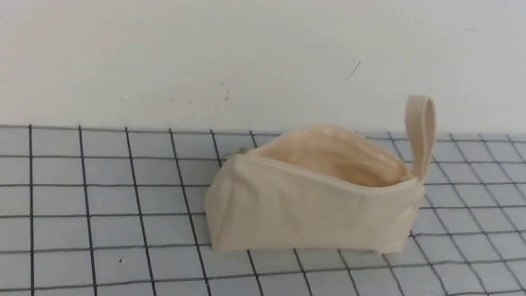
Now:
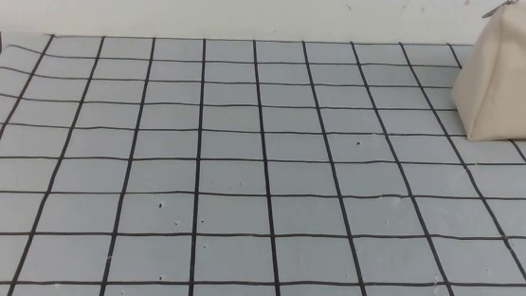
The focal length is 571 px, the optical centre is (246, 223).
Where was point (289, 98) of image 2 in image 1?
[61, 205]
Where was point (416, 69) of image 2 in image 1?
[181, 164]
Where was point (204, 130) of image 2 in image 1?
out of view
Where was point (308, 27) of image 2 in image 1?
[84, 115]
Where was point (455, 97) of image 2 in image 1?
[205, 208]
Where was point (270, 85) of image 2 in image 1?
[44, 188]
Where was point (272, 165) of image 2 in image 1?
[39, 294]
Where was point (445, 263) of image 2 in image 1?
out of view
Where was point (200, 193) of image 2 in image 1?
out of view
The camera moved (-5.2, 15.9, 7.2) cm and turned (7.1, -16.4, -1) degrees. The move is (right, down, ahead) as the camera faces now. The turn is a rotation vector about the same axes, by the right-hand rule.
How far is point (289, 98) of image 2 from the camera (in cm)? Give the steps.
Same point in image 1: (61, 205)
Lens distortion: small
Without the rotation = (61, 205) rotated by (-7.1, 16.4, 1) degrees = (230, 274)
Parallax in y = 274 - 98 = 176 px
Pixels from centre = 274 - 223 = 51 px
Depth = (focal length * move down - pixels from centre * move ahead) / parallax = (571 * 15.9 - 51 * 7.2) / 176 = (9078.9 - 367.2) / 176 = 8711.7 / 176 = 49.5 cm
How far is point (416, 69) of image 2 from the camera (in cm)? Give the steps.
Same point in image 1: (181, 164)
Lens distortion: small
Without the rotation = (181, 164) rotated by (-7.1, 16.4, 1) degrees = (346, 236)
Parallax in y = 236 - 69 = 167 px
Pixels from centre = 236 - 223 = 13 px
Depth = (focal length * move down - pixels from centre * move ahead) / parallax = (571 * 15.9 - 13 * 7.2) / 167 = (9078.9 - 93.6) / 167 = 8985.3 / 167 = 53.8 cm
